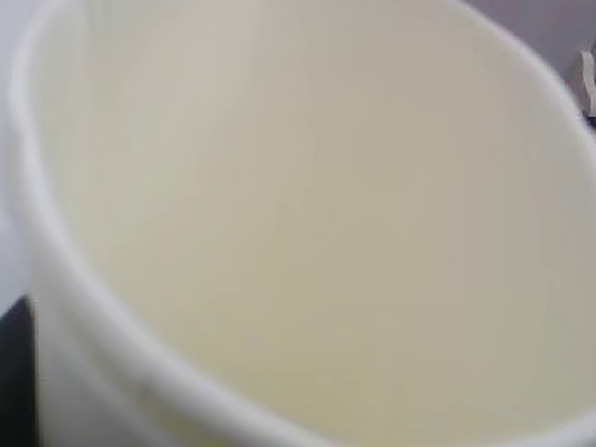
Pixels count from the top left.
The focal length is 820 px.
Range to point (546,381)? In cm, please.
About 9 centimetres.
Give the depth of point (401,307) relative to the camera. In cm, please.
About 12 centimetres.
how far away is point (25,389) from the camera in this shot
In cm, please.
About 9 centimetres.
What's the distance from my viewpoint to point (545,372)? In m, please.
About 0.09 metres.
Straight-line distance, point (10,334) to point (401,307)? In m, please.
About 0.05 metres.
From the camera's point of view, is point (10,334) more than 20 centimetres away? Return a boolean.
False
